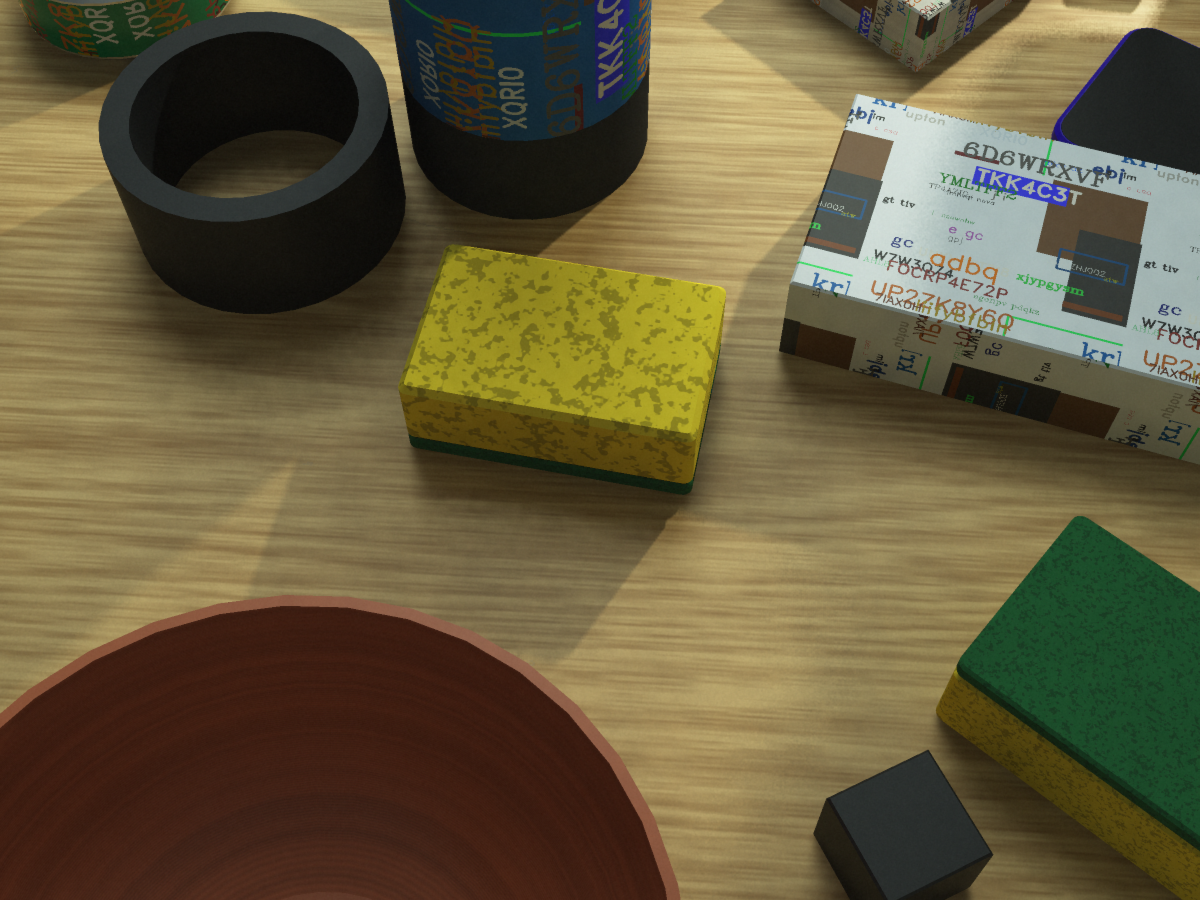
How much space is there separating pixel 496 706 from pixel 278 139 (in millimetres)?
268

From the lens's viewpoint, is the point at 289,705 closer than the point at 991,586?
Yes

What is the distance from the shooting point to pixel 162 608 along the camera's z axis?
44.9 centimetres

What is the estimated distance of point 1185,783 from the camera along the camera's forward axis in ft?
1.244

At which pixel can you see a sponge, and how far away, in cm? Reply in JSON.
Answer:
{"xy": [564, 368], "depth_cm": 45.3}

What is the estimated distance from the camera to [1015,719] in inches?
15.61

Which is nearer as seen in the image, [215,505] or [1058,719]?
[1058,719]

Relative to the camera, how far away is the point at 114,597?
451 mm

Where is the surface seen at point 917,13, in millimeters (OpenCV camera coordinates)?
(117, -161, 545)

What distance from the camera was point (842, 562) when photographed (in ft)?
1.494

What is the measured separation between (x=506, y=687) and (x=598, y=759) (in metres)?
0.032

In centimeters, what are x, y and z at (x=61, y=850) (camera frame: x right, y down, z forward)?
(-13.7, 10.2, 37.7)

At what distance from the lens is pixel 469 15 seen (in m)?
0.452

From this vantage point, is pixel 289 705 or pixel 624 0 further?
pixel 624 0

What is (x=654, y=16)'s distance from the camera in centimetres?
58.4

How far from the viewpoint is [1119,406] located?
46.2cm

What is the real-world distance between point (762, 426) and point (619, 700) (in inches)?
4.17

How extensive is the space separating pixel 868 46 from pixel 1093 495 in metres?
0.208
